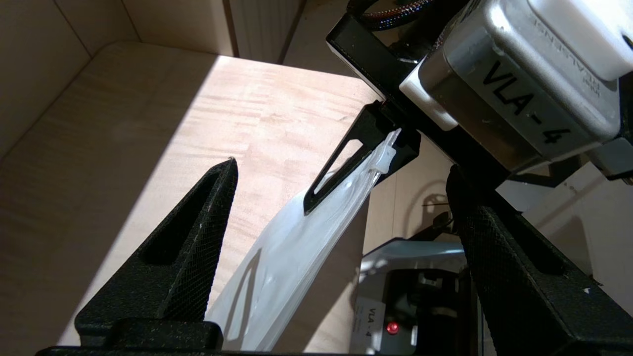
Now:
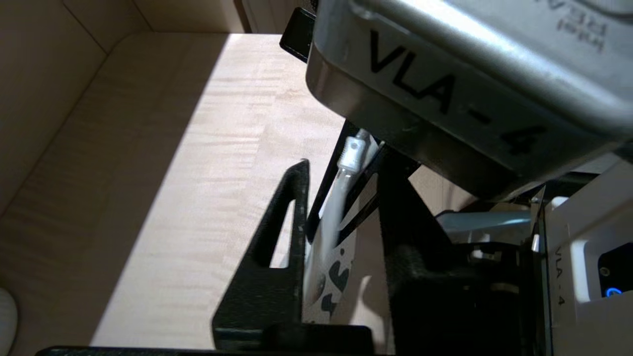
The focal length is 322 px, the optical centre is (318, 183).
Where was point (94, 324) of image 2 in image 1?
[62, 324]
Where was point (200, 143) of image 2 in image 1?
[185, 153]
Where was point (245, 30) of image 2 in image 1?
[234, 54]
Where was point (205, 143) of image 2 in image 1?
[190, 154]
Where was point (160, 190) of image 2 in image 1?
[141, 195]
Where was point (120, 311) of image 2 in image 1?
hidden
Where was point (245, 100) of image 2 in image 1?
[231, 118]
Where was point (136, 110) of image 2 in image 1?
[120, 115]
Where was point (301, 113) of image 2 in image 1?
[284, 136]
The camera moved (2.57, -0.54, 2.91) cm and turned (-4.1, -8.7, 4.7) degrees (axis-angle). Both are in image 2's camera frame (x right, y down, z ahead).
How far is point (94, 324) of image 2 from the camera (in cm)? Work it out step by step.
In image 1: (62, 324)
Lens distortion: small
Without the rotation = (62, 324) rotated by (4.1, 8.7, -4.7) degrees = (149, 302)
Shift in x = 149 - 94 = 55 px
Pixels from centre = 149 - 318 = -169 px
Depth = (focal length × move right - pixels from centre × move ahead) / shift = (322 × 2.57 - (-169) × 2.91) / 55 = (827.54 - (-491.79)) / 55 = 1319.33 / 55 = 24.0 cm
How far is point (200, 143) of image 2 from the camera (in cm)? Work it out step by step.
In image 1: (185, 153)
Lens distortion: small
Without the rotation = (185, 153) rotated by (4.1, 8.7, -4.7) degrees = (236, 140)
Shift in x = 236 - 200 = 36 px
Pixels from centre = 236 - 318 = -82 px
Depth = (focal length × move right - pixels from centre × move ahead) / shift = (322 × 2.57 - (-82) × 2.91) / 36 = (827.54 - (-238.62)) / 36 = 1066.16 / 36 = 29.6 cm
